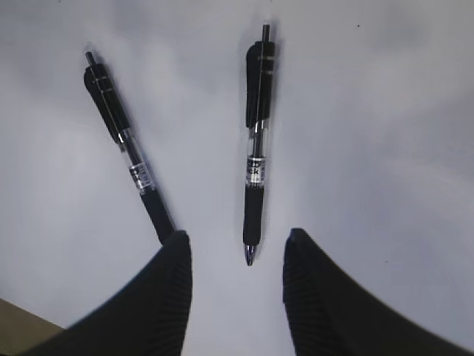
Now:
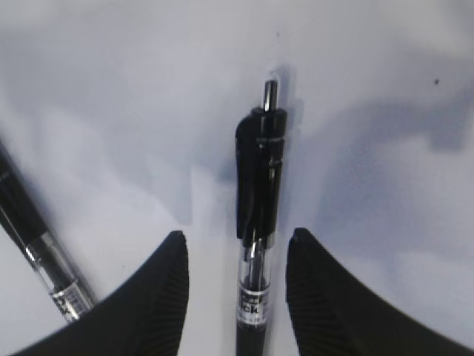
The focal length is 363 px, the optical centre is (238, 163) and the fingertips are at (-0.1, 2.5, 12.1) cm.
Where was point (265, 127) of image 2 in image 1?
[263, 50]
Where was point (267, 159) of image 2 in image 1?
[264, 68]
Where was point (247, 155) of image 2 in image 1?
[252, 68]
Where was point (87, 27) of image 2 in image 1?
out of view
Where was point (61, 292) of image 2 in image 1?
[136, 165]
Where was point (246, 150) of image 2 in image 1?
[251, 65]
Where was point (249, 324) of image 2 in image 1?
[253, 182]
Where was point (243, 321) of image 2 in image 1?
[249, 181]
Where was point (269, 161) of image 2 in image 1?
[265, 70]
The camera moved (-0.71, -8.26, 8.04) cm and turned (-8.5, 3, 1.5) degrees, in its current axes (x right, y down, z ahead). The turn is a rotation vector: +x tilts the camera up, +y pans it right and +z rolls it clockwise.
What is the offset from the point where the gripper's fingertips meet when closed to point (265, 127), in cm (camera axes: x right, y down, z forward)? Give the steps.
Match in image 1: (263, 50)
Lens distortion: small
Corrected for the turn = (263, 50) rotated by (8.5, -3, -1.5) degrees = (241, -13)
Parallax in y = -13 - 127 = -140 px
Pixels from centre = -13 - 163 = -176 px
Depth = (focal length * move down - pixels from centre * move ahead) / parallax = (363 * (-8.26) - (-176) * 8.04) / (-140) = (-2998.38 - (-1415.04)) / (-140) = -1583.34 / (-140) = 11.3 cm
Right of the camera = (x - centre x) * depth / focal length = (265 - 238) * 11.3 / 363 = 0.8 cm
Down from the camera = (y - centre y) * depth / focal length = (127 - 163) * 11.3 / 363 = -1.1 cm
From the fingertips = (right, down, depth) - fingertips = (0.8, -1.1, 11.3) - (-0.1, 2.5, 12.1) = (0.9, -3.6, -0.8) cm
Between the fingers? no
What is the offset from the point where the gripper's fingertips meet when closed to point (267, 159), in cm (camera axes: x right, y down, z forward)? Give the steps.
Match in image 1: (264, 68)
Lens distortion: small
Corrected for the turn = (264, 68) rotated by (8.5, -3, -1.5) degrees = (242, 8)
Parallax in y = 8 - 159 = -151 px
Pixels from centre = 8 - 163 = -155 px
Depth = (focal length * move down - pixels from centre * move ahead) / parallax = (363 * (-8.26) - (-155) * 8.04) / (-151) = (-2998.38 - (-1246.2)) / (-151) = -1752.18 / (-151) = 11.6 cm
Right of the camera = (x - centre x) * depth / focal length = (267 - 238) * 11.6 / 363 = 0.9 cm
Down from the camera = (y - centre y) * depth / focal length = (159 - 163) * 11.6 / 363 = -0.1 cm
From the fingertips = (right, down, depth) - fingertips = (0.9, -0.1, 11.6) - (-0.1, 2.5, 12.1) = (1.0, -2.6, -0.5) cm
Between the fingers? no
